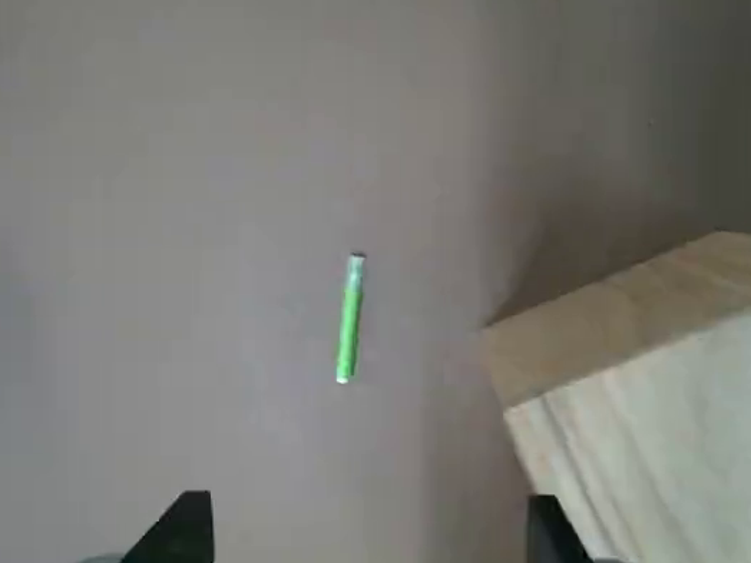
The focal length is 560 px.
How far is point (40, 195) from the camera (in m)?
0.552
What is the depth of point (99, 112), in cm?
53.2
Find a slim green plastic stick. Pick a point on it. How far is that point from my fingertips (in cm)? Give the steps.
Where the fingertips would meet: at (372, 503), depth ≈ 15.6 cm
Slim green plastic stick: at (347, 351), depth ≈ 57.5 cm
Forward = object depth - fingertip depth = 57.5 - 15.6 = 41.9 cm
Right of the fingertips ≈ -4.8 cm
Down from the fingertips ≈ -2.1 cm
Total distance = √(forward² + right² + down²) = √(41.9² + (-4.8)² + (-2.1)²) = 42.2 cm
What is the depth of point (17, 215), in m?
0.558
